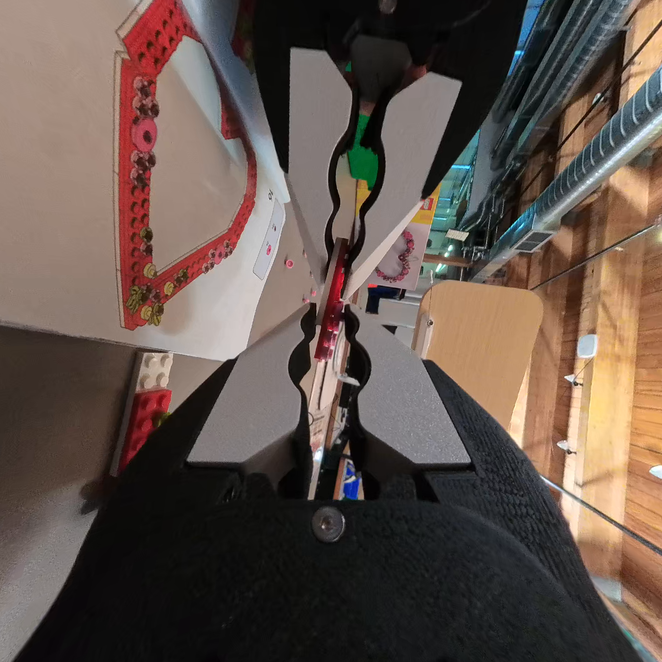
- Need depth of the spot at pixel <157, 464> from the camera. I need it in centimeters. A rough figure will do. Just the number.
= 6
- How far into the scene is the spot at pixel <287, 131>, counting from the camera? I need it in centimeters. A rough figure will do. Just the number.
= 11
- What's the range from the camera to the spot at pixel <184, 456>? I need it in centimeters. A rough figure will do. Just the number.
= 7
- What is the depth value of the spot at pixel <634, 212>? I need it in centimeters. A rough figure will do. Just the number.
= 307
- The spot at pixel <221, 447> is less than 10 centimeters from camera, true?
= Yes
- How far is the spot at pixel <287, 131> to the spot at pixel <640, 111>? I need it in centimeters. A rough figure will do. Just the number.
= 373
